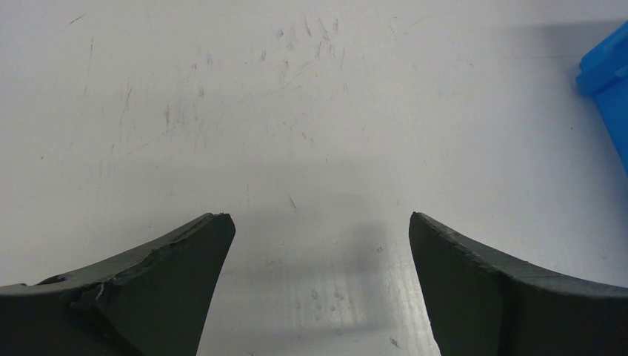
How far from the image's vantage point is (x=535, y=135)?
0.205 meters

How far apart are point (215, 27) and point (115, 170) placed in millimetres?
114

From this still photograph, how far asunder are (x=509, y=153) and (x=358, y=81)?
0.105 m

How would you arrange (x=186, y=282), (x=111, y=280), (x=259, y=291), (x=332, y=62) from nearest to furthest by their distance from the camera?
(x=111, y=280) → (x=186, y=282) → (x=259, y=291) → (x=332, y=62)

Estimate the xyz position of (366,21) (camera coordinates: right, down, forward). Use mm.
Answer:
(34, -111, 225)

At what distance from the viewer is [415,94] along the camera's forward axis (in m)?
0.209

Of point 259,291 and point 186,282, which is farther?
point 259,291

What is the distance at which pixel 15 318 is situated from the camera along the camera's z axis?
0.156 feet

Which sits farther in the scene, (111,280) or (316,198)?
(316,198)

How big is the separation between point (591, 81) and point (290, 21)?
20.4cm

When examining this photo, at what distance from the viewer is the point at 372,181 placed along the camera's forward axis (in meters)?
0.192

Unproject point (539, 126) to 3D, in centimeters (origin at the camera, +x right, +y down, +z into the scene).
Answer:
(14.3, -3.5, 20.7)

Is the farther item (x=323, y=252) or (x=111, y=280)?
(x=323, y=252)

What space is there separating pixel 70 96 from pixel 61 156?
4.0cm

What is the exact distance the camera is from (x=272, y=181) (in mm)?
189

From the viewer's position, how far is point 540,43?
226 millimetres

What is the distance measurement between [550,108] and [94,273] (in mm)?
257

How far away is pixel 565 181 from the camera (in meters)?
0.197

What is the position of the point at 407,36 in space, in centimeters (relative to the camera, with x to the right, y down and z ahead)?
(6.2, -10.0, 22.2)

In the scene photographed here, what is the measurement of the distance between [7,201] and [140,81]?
0.100 m

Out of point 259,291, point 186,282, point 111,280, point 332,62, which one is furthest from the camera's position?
point 332,62

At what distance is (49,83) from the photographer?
0.200m

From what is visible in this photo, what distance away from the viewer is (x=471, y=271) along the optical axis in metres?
0.090
